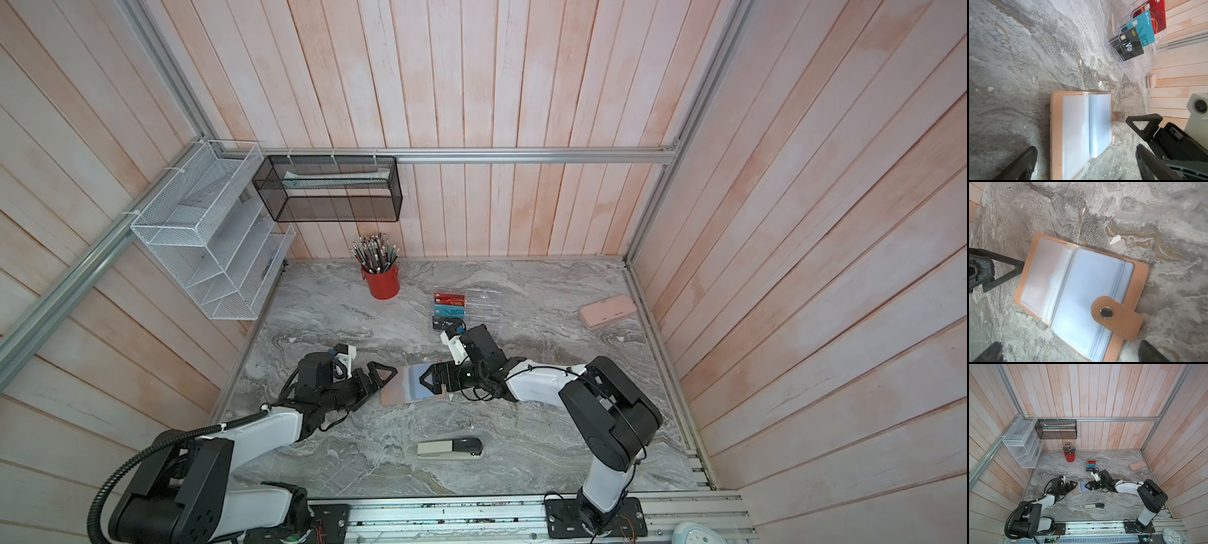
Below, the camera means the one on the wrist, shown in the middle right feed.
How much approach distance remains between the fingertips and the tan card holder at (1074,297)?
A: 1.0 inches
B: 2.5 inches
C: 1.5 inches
B
